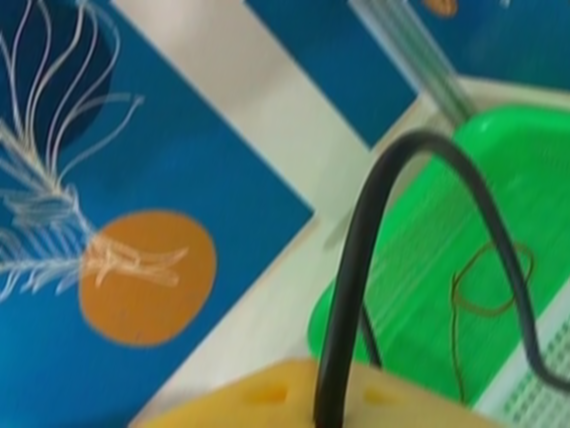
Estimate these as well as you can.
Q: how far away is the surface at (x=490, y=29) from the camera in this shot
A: 69.8 cm
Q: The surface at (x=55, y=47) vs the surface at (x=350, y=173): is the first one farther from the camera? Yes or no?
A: No
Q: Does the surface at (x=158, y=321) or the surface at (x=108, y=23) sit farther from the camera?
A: The surface at (x=158, y=321)
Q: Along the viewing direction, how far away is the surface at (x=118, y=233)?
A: 75.0 cm
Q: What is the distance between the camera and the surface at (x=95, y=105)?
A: 70.0 cm
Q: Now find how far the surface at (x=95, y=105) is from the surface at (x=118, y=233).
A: 14.4 cm
